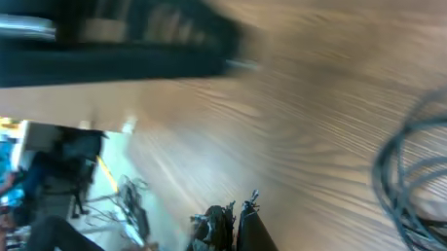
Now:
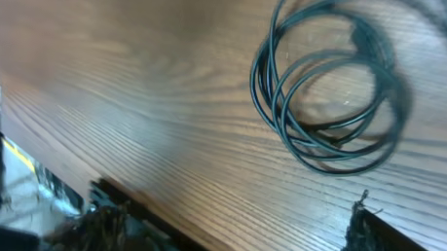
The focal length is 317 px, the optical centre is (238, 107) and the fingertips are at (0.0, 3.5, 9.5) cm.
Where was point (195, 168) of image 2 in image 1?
[299, 231]
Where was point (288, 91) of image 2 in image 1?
[409, 185]
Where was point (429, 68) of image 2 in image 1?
out of view
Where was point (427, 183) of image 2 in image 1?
out of view
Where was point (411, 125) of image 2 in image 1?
out of view
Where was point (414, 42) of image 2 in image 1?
out of view
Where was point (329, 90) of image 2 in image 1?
out of view
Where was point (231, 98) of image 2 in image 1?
[347, 177]
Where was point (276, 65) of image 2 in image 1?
[399, 160]
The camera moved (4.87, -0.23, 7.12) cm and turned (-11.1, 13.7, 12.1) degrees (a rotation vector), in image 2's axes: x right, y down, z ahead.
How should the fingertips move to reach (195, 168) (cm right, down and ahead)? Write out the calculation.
In image 1: (299, 231)
Lens distortion: small
With the camera's turn undone = (299, 231) rotated by (11.1, -13.7, -12.1) degrees = (238, 156)
Parallax in x = 238 − 195 = 43 px
Pixels from centre = 238 − 238 = 0 px
Depth = (focal length × move right − pixels from centre × move ahead) / parallax = (317 × 4.87 − 0 × 7.12) / 43 = (1543.79 − 0) / 43 = 1543.79 / 43 = 35.9 cm
Right of the camera = (x − centre x) × depth / focal length = (195 − 238) × 35.9 / 317 = -4.9 cm
Down from the camera = (y − centre y) × depth / focal length = (168 − 107) × 35.9 / 317 = 6.9 cm
From the fingertips = (right, down, depth) − fingertips = (-4.9, 6.9, 35.9) − (0.0, 3.5, 9.5) = (-4.9, 3.4, 26.4) cm
Between the fingers? no
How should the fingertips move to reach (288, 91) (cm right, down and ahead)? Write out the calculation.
In image 1: (409, 185)
Lens distortion: small, but the point shifts too little to triangulate reliably
Depth ≈ 27.6 cm
Right of the camera = (x − centre x) × depth / focal length = (288 − 238) × 27.6 / 317 = 4.4 cm
Down from the camera = (y − centre y) × depth / focal length = (91 − 107) × 27.6 / 317 = -1.4 cm
From the fingertips = (right, down, depth) − fingertips = (4.4, -1.4, 27.6) − (0.0, 3.5, 9.5) = (4.4, -4.9, 18.1) cm
Between the fingers? no
